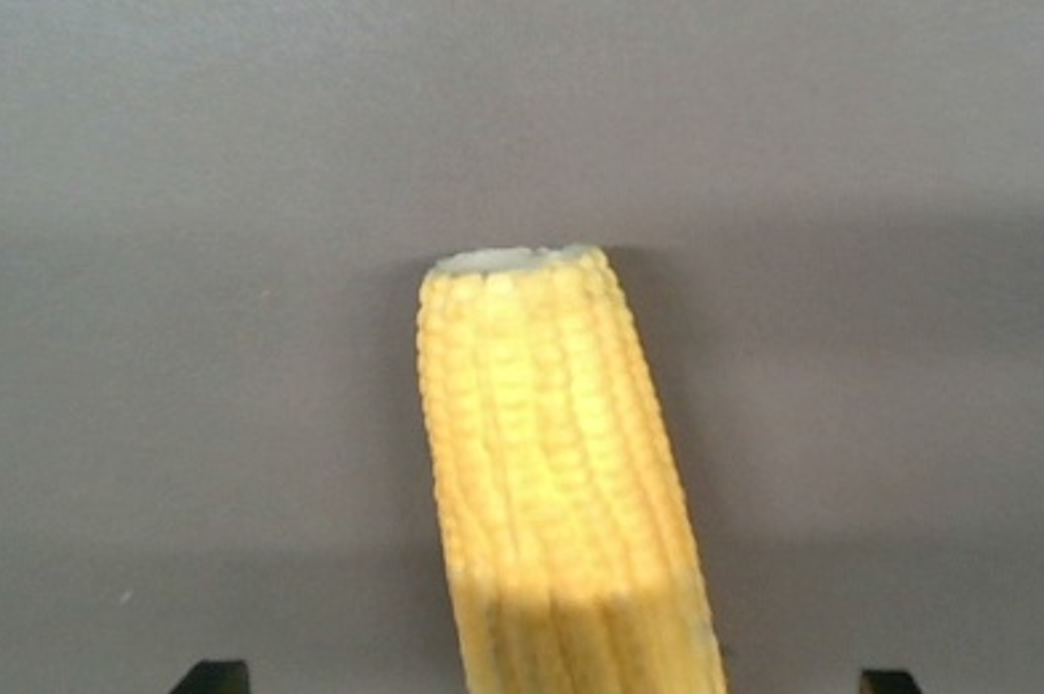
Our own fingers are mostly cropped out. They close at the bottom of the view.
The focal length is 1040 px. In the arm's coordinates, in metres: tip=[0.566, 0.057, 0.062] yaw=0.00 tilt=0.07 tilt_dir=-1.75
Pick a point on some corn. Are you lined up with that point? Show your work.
Corn: pixel (572, 609)
Spot straight below the gripper: (571, 632)
Offset right in the image: about 0.000 m
Offset up in the image: about 0.004 m
Image right, in the arm's axes = (cos(yaw), sin(yaw)) = (cos(0.00), sin(0.00)) = (1.000, 0.000)
Image up, in the arm's axes = (-sin(yaw), cos(yaw)) = (0.000, 1.000)
Move = offset right * image right + offset up * image up = 0.000 * (1.000, 0.000) + 0.004 * (0.000, 1.000) = (0.000, 0.004) m
Target = tip + move = (0.566, 0.057) + (0.000, 0.004) = (0.566, 0.061) m
Distance to move = sqrt(0.000^2 + 0.004^2) = 0.004 m
Lined up (within 0.02 m)? 0.004 < 0.02, so yes
